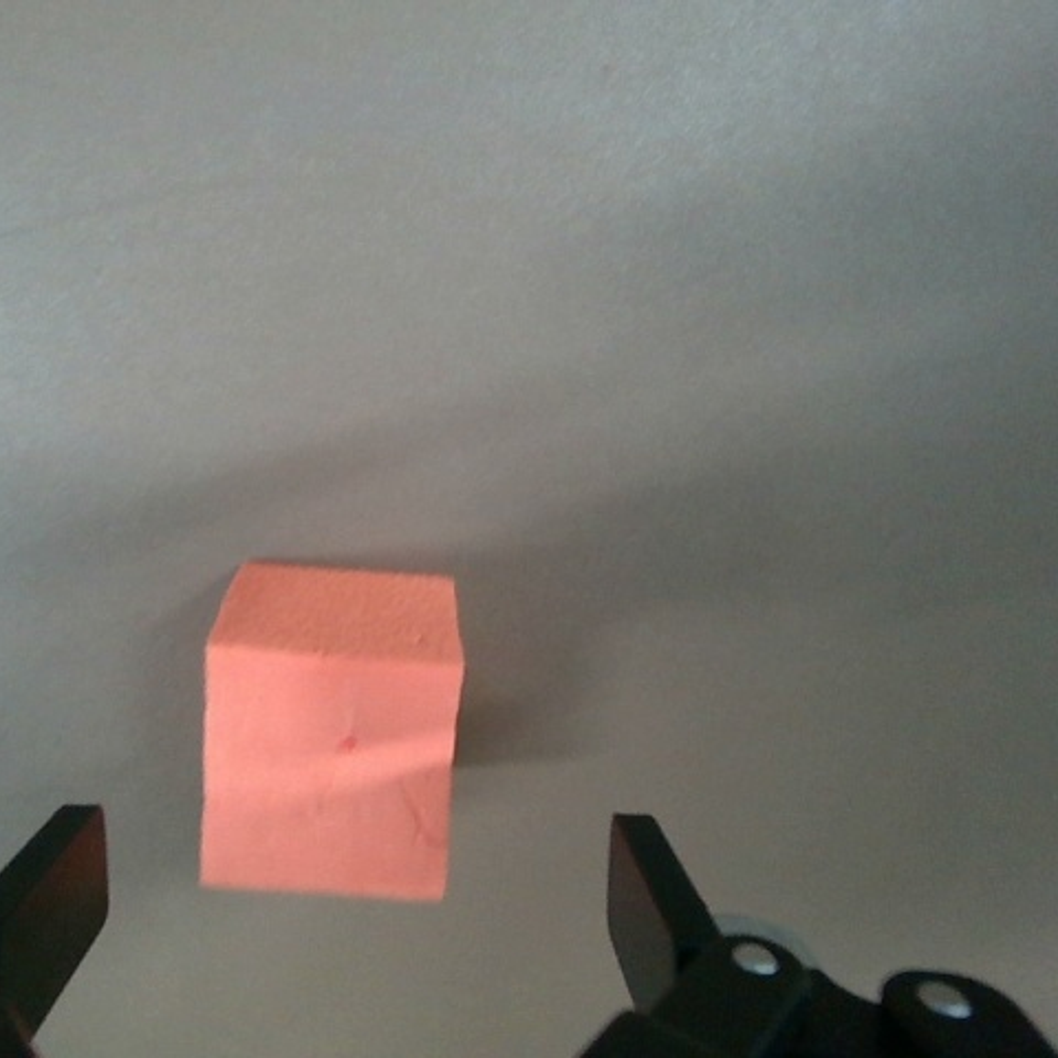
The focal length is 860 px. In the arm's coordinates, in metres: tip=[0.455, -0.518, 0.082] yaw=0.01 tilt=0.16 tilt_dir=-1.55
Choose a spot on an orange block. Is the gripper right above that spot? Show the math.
Orange block: at (333, 730)
Going straight down, the gripper lands at: (366, 781)
Gap right in the picture ≈ -0.007 m
Gap up in the picture ≈ 0.013 m
Picture right, in the arm's axes = (cos(yaw), sin(yaw)) = (cos(0.01), sin(0.01)) = (1.000, 0.010)
Picture up, in the arm's axes = (-sin(yaw), cos(yaw)) = (-0.010, 1.000)
Move = gap right * picture right + gap up * picture up = -0.007 * (1.000, 0.010) + 0.013 * (-0.010, 1.000) = (-0.007, 0.013) m
Goal = tip + move = (0.455, -0.518) + (-0.007, 0.013) = (0.448, -0.505) m
Distance to move = sqrt((-0.007)^2 + 0.013^2) = 0.015 m
Lined up (within 0.02 m)? 0.015 < 0.02, so yes
